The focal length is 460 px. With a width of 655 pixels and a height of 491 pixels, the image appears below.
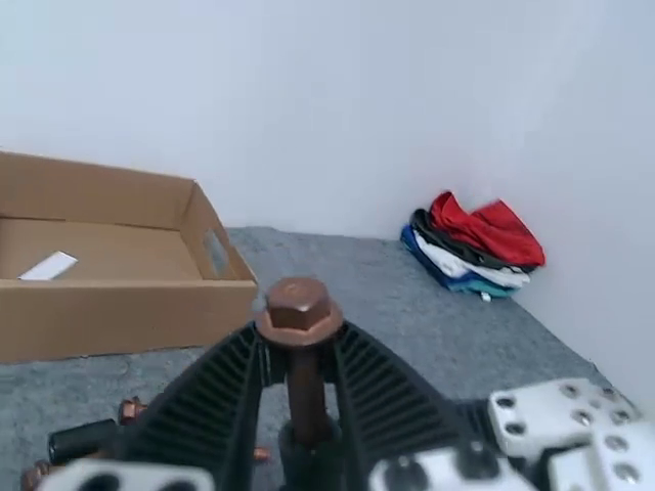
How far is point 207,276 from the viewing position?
45.8cm

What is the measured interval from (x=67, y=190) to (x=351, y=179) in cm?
35.1

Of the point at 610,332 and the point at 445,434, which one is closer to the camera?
the point at 445,434

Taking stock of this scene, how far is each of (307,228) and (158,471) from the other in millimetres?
590

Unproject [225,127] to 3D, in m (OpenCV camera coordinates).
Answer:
(-0.111, -0.131, 0.513)

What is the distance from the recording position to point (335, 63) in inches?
20.99

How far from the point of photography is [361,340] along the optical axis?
114 millimetres

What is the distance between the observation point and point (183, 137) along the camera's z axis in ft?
1.63

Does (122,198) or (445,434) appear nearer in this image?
(445,434)

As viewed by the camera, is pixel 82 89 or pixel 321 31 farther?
pixel 321 31

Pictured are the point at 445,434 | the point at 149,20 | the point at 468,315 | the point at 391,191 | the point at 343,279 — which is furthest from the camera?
the point at 391,191

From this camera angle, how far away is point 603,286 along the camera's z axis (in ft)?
2.15

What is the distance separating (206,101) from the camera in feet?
1.59

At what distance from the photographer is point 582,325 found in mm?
677

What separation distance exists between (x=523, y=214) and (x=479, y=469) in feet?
2.47

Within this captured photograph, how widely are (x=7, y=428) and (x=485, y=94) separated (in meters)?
0.67

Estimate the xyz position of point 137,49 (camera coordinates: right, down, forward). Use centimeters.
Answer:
(-17.4, -18.1, 42.8)

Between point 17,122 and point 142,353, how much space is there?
0.794ft

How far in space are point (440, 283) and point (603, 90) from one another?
1.174 feet

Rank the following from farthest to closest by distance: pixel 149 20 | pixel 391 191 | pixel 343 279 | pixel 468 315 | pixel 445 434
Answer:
1. pixel 391 191
2. pixel 468 315
3. pixel 343 279
4. pixel 149 20
5. pixel 445 434

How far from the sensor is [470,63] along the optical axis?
631 mm

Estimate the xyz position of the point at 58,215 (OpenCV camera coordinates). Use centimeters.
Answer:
(-25.9, -3.0, 44.9)

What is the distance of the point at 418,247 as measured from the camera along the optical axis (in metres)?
0.72
